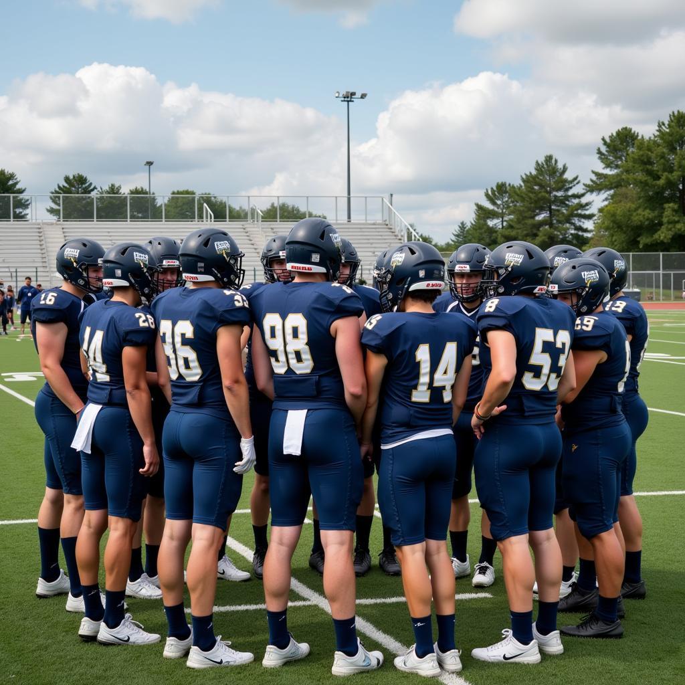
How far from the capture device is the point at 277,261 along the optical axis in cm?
621

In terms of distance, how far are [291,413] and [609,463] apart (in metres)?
1.93

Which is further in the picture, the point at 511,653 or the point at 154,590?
the point at 154,590

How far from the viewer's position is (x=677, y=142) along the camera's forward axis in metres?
57.2

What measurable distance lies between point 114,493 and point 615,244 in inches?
2371

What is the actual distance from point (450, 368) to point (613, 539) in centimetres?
150

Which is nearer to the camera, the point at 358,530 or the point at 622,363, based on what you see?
the point at 622,363

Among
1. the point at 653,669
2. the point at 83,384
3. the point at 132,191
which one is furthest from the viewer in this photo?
the point at 132,191

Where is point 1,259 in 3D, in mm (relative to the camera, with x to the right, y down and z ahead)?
(-15828, -3829, 37781)

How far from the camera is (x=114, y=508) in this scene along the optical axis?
4.68 metres

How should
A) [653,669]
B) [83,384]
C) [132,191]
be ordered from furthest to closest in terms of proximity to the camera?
[132,191] > [83,384] > [653,669]

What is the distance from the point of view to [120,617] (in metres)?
4.66

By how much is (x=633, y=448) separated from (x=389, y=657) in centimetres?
211

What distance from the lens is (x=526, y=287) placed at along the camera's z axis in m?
4.64

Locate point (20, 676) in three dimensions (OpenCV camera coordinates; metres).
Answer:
(-1.64, 1.71, 4.16)

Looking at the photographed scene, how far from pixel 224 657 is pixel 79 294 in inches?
96.6

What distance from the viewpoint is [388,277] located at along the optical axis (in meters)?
4.50

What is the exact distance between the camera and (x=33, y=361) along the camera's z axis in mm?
19547

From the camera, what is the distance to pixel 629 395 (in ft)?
17.9

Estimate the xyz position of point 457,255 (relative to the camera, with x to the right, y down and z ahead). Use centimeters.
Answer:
(79, -60, 560)

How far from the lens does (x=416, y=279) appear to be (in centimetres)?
436

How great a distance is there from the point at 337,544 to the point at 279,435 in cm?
65

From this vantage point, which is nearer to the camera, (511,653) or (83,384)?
(511,653)
